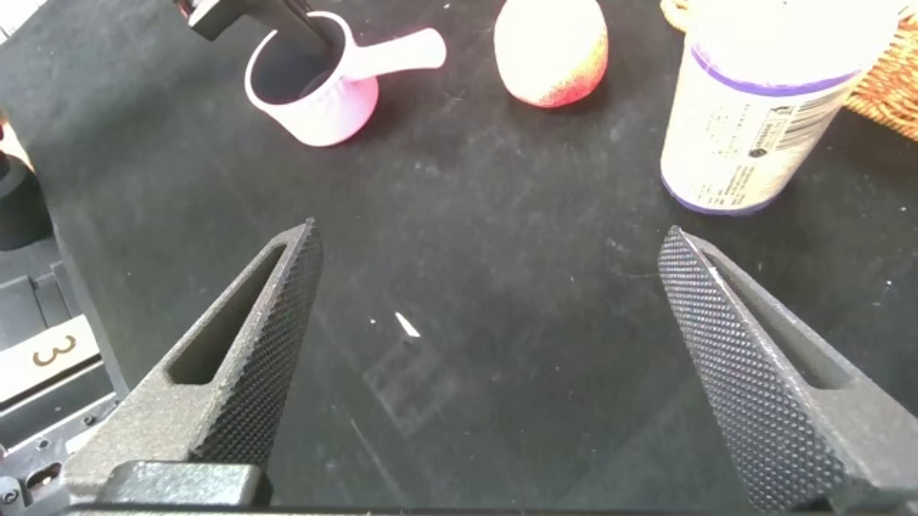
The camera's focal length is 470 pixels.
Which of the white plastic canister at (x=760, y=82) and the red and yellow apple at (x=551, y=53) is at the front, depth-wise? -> I'd say the white plastic canister.
